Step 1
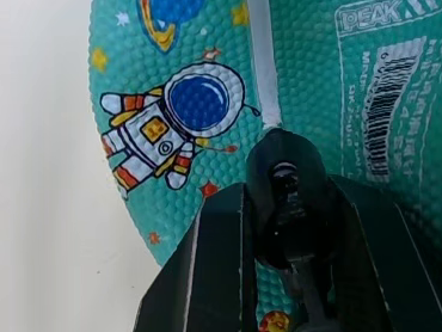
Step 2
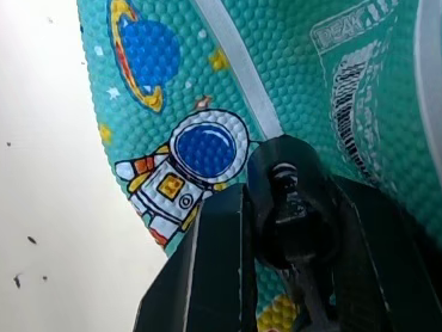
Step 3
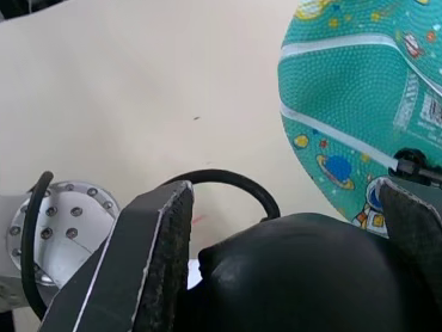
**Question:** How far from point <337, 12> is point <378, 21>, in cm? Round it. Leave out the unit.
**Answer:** 2

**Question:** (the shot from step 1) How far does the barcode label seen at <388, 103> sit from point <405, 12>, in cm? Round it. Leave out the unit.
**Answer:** 2

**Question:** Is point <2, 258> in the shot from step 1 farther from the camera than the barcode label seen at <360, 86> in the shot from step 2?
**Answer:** yes

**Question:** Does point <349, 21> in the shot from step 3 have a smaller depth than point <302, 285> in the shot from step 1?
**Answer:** no

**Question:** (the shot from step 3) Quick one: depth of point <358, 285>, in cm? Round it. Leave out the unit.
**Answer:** 7

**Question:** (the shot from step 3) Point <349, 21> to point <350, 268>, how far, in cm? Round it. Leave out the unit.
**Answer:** 18

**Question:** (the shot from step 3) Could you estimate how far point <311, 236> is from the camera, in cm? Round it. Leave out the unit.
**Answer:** 8

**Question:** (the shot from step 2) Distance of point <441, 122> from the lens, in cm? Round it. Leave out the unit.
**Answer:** 6

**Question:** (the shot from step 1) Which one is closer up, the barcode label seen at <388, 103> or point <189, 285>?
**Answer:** point <189, 285>

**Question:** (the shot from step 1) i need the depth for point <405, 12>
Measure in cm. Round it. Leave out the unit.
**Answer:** 10

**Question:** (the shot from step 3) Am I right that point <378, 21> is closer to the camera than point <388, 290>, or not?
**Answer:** no

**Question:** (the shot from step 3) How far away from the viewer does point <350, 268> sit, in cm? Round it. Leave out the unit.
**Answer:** 7

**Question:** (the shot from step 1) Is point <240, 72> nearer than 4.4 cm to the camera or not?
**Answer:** no

